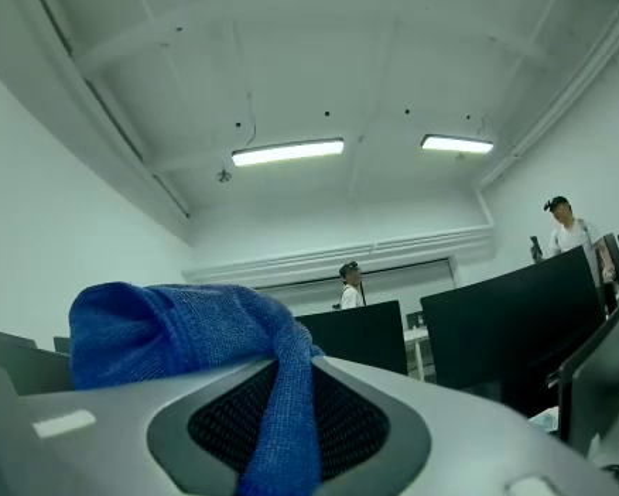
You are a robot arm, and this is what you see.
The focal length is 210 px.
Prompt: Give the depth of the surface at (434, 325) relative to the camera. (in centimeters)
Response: 44.8cm.

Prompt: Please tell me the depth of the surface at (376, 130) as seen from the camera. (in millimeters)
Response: 2536mm.

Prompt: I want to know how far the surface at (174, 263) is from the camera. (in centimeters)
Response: 254.1cm.

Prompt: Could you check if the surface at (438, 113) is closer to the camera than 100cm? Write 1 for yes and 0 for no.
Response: 0

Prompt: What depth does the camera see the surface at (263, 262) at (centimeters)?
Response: 287.9cm.

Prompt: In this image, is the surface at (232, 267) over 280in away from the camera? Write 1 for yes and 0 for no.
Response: 0

